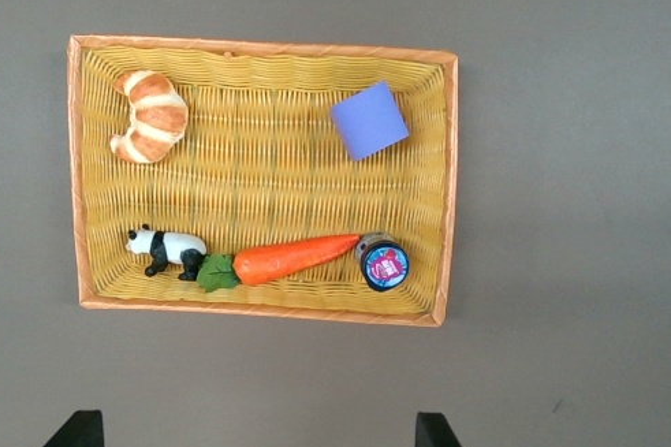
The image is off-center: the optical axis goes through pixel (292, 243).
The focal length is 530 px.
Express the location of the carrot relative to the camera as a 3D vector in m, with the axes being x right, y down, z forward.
(-0.040, 0.025, 0.590)
